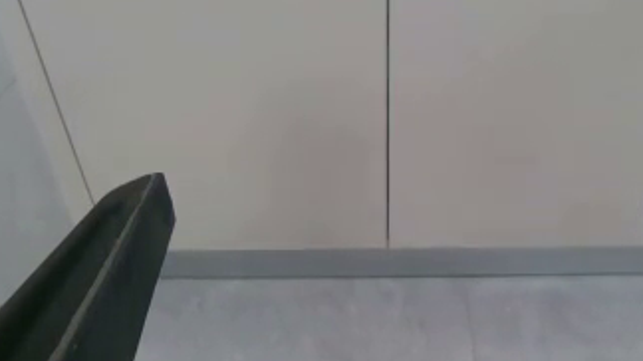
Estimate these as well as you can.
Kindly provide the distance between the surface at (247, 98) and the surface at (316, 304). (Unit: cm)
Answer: 37.3 cm
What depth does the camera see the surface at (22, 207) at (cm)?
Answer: 79.8 cm
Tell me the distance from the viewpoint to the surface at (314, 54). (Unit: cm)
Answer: 76.0 cm
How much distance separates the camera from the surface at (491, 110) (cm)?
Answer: 79.0 cm
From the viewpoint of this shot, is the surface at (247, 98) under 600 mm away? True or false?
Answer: false
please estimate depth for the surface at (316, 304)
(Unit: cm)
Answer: 101.5 cm
